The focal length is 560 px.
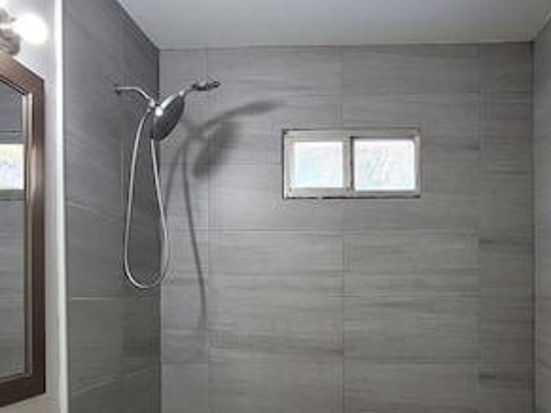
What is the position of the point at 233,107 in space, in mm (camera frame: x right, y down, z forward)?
(-169, -423, 2659)

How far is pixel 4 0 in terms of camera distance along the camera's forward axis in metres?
1.57

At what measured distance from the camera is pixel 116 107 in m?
2.31

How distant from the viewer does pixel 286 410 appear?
2.40 metres

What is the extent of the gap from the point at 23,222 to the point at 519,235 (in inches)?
75.3

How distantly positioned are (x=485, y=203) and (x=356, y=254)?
2.02 ft

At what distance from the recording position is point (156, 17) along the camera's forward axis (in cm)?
250

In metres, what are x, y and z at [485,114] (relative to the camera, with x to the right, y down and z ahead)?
(0.94, -0.40, 2.49)

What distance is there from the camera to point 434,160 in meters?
2.49

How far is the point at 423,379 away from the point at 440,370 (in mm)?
87

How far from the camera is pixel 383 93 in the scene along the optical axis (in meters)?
2.57

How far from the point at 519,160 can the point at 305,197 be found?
965 mm

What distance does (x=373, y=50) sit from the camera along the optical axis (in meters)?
2.61

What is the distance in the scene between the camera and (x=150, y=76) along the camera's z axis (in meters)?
2.69

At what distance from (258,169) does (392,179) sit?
1.98 feet

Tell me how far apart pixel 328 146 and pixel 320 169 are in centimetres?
11

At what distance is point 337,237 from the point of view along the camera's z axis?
8.19 feet

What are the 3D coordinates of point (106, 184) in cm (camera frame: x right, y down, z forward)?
(-60, -6, 218)
